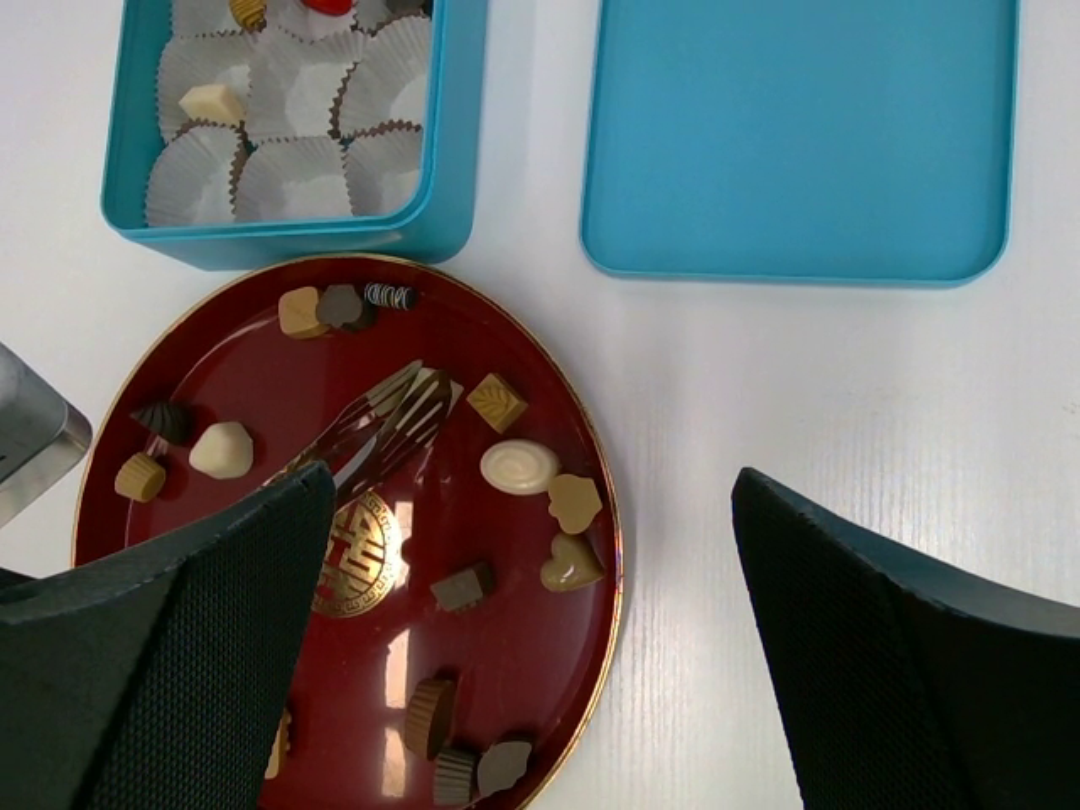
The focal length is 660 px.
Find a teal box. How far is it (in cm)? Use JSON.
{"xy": [429, 228], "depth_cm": 31.7}
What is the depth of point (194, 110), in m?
0.372
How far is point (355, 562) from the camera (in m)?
0.341
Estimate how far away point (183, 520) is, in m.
0.372
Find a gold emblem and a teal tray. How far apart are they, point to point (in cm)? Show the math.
Gold emblem: at (361, 564), depth ~ 34.0 cm
Teal tray: at (778, 139), depth ~ 31.5 cm
Offset across the image ~ 29.5 cm
Depth offset = 34.0 - 31.5 = 2.5 cm
Total distance = sqrt(offset across the image**2 + depth offset**2) = sqrt(29.5**2 + 2.5**2) = 29.6 cm
